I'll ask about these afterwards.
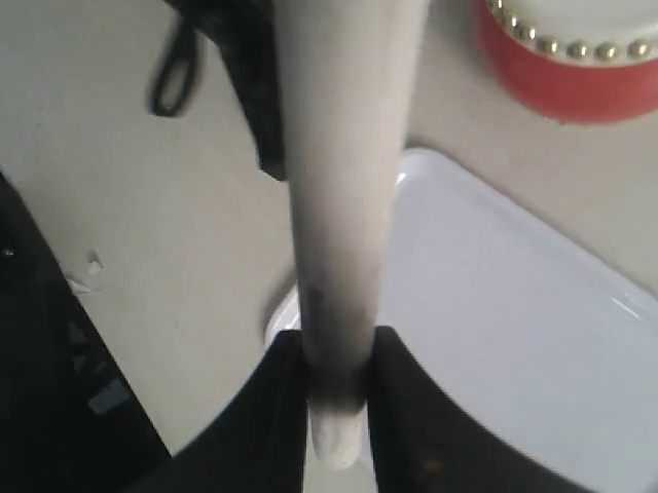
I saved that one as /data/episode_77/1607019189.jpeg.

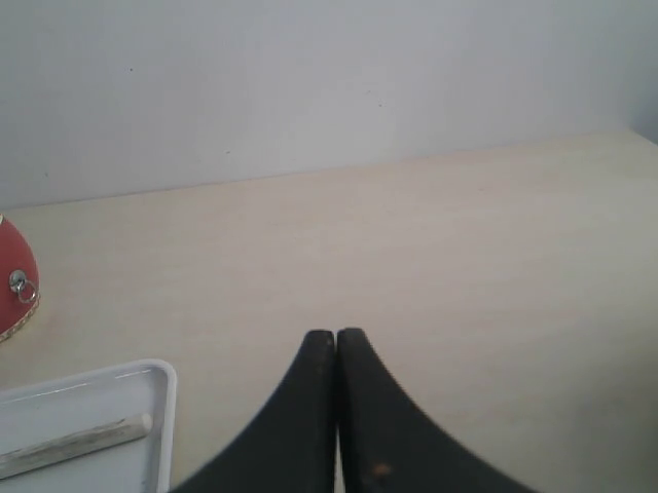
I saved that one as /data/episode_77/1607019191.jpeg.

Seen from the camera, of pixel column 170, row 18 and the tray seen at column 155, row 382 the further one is pixel column 170, row 18.
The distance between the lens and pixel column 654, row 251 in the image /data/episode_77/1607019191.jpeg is forty-six centimetres.
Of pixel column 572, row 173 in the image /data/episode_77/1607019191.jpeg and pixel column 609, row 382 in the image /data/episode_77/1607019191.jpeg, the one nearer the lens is pixel column 609, row 382 in the image /data/episode_77/1607019191.jpeg.
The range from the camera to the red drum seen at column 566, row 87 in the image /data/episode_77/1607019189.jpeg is twenty-six centimetres.
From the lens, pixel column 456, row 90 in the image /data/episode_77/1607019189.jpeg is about thirty-six centimetres away.
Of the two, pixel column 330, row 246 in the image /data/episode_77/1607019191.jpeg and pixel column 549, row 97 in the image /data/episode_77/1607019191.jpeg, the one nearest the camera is pixel column 330, row 246 in the image /data/episode_77/1607019191.jpeg.
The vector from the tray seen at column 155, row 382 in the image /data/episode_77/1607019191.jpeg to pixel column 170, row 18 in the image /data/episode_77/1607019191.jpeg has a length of forty-one centimetres.
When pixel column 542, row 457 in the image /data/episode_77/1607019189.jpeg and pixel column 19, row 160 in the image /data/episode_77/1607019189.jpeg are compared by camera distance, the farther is pixel column 19, row 160 in the image /data/episode_77/1607019189.jpeg.
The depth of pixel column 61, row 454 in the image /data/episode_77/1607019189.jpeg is forty-eight centimetres.
